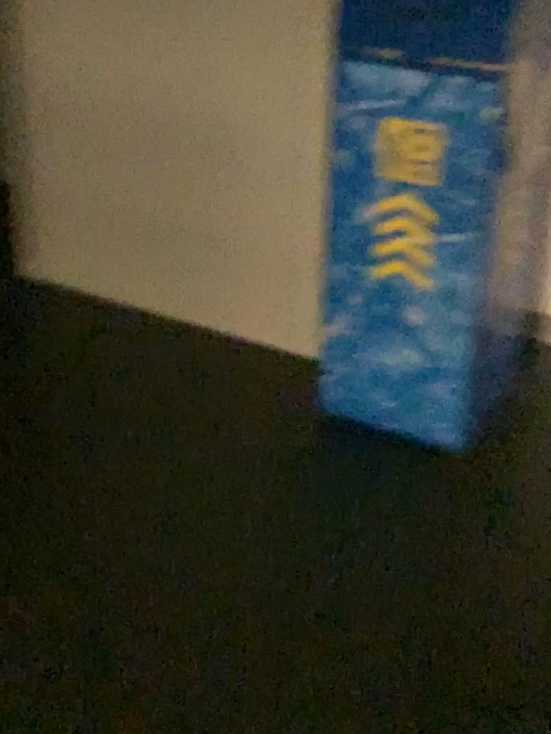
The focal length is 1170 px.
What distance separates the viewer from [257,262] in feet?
9.66

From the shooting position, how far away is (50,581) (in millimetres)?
2184

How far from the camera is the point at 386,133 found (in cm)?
235

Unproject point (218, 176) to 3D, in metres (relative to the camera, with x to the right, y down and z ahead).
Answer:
(-0.14, -0.48, 2.89)

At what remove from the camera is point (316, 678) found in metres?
1.99

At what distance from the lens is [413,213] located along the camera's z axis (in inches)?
94.6

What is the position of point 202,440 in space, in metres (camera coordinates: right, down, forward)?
(-0.16, 0.16, 2.63)

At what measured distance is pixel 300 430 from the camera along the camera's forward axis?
269 cm

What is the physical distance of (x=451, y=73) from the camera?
2.24 m

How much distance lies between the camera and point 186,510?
239 centimetres

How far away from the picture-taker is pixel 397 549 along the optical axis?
231 centimetres

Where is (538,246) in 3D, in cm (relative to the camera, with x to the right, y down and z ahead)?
(62, -29, 274)

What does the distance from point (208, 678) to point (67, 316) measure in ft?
4.56
